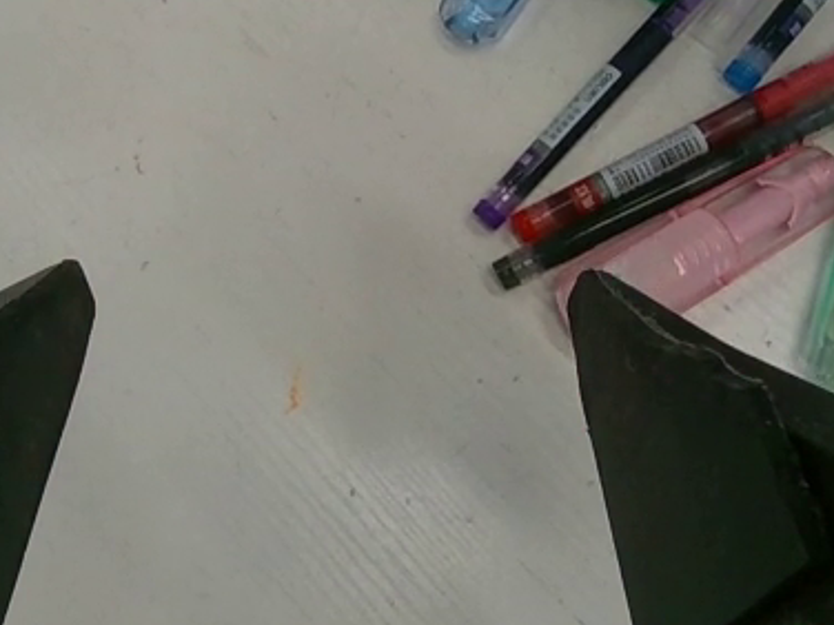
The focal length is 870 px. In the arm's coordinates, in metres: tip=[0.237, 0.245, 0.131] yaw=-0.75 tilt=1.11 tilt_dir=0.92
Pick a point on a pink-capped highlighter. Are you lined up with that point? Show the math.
Pink-capped highlighter: pixel (686, 255)
Going straight down, the gripper lands at: (419, 327)
Gap right in the picture ≈ 0.075 m
Gap up in the picture ≈ 0.018 m
Picture right, in the arm's axes = (cos(yaw), sin(yaw)) = (cos(-0.75), sin(-0.75)) = (0.732, -0.682)
Picture up, in the arm's axes = (-sin(yaw), cos(yaw)) = (0.682, 0.732)
Move = gap right × picture right + gap up × picture up = 0.075 × (0.732, -0.682) + 0.018 × (0.682, 0.732) = (0.067, -0.038) m
Target = tip + move = (0.237, 0.245) + (0.067, -0.038) = (0.304, 0.207) m
Length of the move = √(0.067² + (-0.038)²) = 0.077 m
Lined up (within 0.02 m)? 0.077 ≥ 0.02, so no
